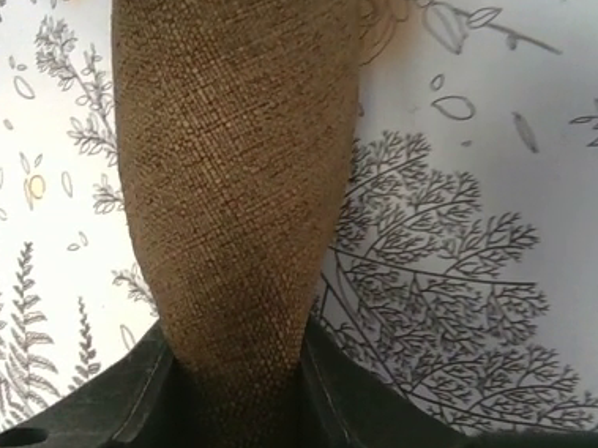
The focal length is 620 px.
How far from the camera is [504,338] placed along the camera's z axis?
13.1 cm

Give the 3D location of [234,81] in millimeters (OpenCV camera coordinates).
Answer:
(-11, -23, 101)

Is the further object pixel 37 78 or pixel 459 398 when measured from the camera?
pixel 37 78

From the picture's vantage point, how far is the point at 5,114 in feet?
0.65

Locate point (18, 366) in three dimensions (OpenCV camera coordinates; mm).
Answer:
(-97, 50, 206)

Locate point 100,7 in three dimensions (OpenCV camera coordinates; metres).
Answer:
(-0.058, -0.063, 0.177)

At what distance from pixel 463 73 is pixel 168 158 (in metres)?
0.07

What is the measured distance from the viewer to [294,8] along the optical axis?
10.3 cm

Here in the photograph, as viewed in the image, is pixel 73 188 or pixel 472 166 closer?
pixel 472 166

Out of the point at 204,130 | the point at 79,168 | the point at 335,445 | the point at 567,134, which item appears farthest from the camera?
the point at 79,168

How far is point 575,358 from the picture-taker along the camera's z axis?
0.12m

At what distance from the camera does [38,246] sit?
0.645 ft

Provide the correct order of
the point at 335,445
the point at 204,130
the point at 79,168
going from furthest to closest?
the point at 79,168 → the point at 204,130 → the point at 335,445

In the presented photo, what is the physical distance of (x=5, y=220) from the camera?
0.20m

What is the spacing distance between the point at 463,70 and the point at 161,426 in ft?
0.30

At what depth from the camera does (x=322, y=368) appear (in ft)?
0.34

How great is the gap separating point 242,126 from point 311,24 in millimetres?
22

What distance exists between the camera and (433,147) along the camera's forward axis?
136 mm

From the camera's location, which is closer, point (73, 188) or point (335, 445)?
point (335, 445)

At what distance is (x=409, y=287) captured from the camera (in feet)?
0.46

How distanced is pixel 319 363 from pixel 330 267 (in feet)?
0.15

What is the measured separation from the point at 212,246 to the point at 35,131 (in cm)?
12.0

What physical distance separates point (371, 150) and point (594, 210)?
46 mm
